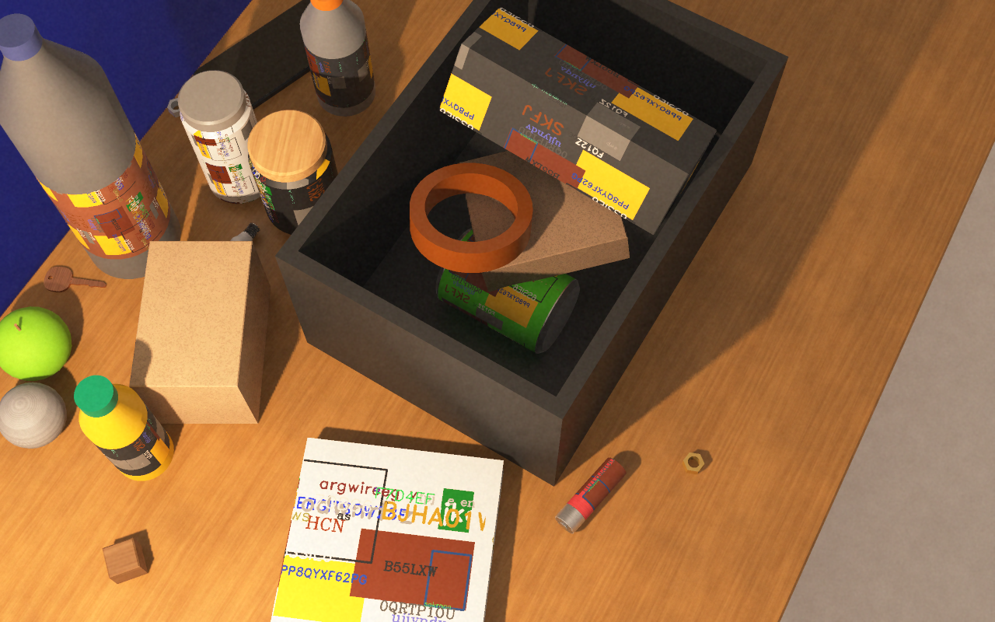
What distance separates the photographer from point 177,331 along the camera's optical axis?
1.01 m

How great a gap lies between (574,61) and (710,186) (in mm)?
152

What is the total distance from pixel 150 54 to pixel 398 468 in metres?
0.76

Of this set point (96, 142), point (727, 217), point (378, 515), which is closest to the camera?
point (96, 142)

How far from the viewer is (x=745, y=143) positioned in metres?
1.05

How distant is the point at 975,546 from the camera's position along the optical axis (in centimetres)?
165.4

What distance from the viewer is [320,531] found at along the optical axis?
1003mm

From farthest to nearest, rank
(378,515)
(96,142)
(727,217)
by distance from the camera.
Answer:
(727,217)
(378,515)
(96,142)

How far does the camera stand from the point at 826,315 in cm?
111.1

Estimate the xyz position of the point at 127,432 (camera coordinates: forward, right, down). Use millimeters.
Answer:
(957, -292, 96)

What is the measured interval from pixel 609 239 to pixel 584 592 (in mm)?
293

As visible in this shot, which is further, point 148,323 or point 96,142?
point 148,323

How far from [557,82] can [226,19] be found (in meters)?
0.83

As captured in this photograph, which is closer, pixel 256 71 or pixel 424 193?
pixel 424 193

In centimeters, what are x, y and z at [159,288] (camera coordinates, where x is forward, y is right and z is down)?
(102.5, -28.5, -1.9)

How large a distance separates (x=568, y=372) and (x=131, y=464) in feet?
1.25

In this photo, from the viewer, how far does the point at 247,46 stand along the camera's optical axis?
48.52 inches

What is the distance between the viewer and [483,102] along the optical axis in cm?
99.2

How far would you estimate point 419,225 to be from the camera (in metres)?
0.97

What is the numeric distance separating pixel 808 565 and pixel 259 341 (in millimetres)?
909

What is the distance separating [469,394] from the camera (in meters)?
0.96

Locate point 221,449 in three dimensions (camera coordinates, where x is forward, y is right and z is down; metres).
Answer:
(1.060, -0.242, 0.121)
